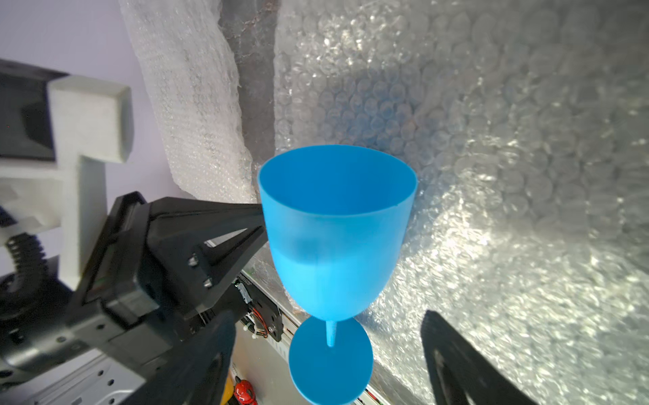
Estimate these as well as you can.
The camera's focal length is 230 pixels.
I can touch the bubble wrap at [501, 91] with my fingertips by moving 8.0 centimetres right, 8.2 centimetres up and 5.2 centimetres forward.
